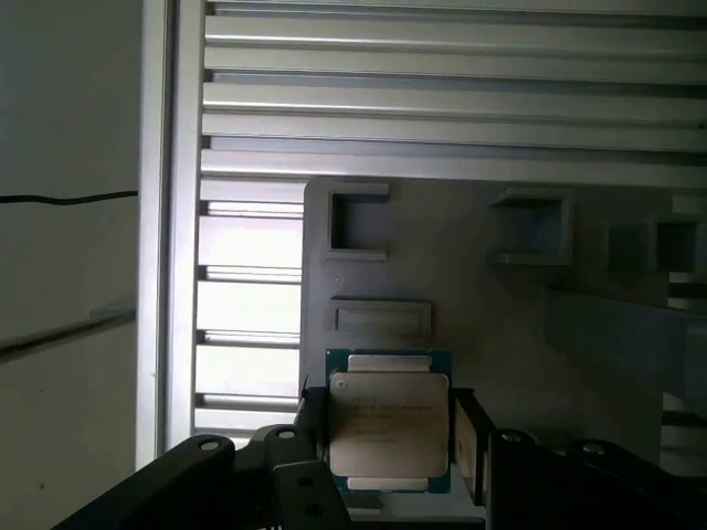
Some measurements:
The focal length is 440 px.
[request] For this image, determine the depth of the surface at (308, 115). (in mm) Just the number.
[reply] 261
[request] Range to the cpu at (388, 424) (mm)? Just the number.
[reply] 153
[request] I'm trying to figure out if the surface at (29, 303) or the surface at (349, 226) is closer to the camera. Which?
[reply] surface at (349, 226)
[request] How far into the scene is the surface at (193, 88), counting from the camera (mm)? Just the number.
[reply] 261
